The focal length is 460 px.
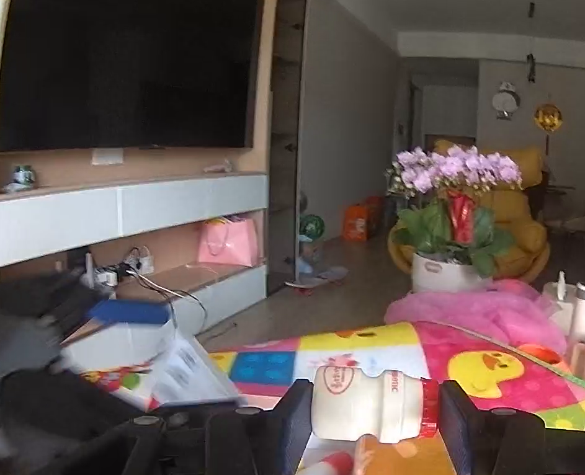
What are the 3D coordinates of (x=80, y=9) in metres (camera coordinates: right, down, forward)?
(-0.849, -0.880, 1.501)

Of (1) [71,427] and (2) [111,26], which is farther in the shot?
(2) [111,26]

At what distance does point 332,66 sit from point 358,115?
83.6 cm

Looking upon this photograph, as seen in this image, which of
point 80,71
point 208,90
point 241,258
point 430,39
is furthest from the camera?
point 430,39

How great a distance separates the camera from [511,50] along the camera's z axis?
4.984 m

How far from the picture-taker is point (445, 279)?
1.271m

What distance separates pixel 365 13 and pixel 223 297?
12.048 feet

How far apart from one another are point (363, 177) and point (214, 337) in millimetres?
3403

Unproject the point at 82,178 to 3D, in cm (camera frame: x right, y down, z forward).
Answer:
(-85.8, -24.9, 173.1)

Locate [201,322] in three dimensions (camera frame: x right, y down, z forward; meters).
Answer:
(-0.443, 0.397, 2.179)

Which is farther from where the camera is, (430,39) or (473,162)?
(430,39)

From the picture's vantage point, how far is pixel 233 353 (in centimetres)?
73.6

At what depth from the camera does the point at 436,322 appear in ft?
2.700

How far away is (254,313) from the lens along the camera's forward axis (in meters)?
2.512

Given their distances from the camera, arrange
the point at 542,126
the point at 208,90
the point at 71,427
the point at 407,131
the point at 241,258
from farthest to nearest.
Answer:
the point at 407,131, the point at 542,126, the point at 241,258, the point at 208,90, the point at 71,427

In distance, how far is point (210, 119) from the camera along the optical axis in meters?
2.333

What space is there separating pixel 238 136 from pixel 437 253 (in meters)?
1.571

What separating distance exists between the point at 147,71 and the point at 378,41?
3898 millimetres

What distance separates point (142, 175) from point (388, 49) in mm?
4316

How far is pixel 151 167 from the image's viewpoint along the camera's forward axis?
207.7 centimetres

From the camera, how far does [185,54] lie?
208.6cm

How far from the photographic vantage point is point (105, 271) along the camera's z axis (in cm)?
200.2

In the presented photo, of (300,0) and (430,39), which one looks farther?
(430,39)
